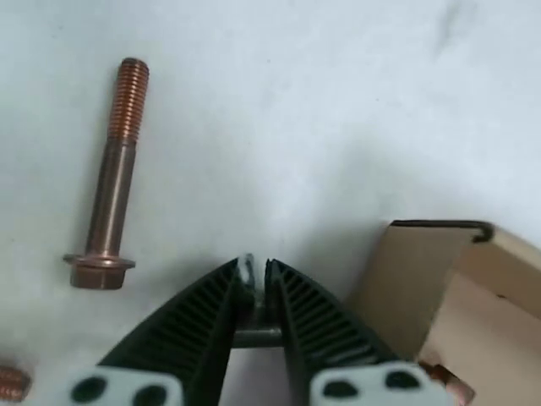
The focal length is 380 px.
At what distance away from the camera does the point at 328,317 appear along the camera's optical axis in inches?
3.86

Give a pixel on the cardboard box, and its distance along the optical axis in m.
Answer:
[423,271], 0.108 m

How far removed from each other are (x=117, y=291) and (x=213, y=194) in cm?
4.6

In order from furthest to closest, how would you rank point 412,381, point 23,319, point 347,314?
point 23,319 → point 347,314 → point 412,381

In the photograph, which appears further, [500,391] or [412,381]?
[500,391]

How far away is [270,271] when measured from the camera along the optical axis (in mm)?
124

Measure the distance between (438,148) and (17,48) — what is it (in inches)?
6.19

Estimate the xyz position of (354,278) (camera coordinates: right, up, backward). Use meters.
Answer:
(0.029, -0.028, -0.145)

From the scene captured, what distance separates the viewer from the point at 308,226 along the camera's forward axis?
143 millimetres

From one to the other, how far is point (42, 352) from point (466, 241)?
133 millimetres

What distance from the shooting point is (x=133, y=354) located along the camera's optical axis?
0.084 metres

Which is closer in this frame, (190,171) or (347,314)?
(347,314)

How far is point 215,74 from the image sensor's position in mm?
138

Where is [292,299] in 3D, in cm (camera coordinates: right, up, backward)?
(0.4, -2.7, -10.7)

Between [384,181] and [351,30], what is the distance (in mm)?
60

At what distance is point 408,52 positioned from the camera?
15.3 cm

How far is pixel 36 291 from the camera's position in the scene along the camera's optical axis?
0.409ft

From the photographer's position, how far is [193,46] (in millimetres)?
137
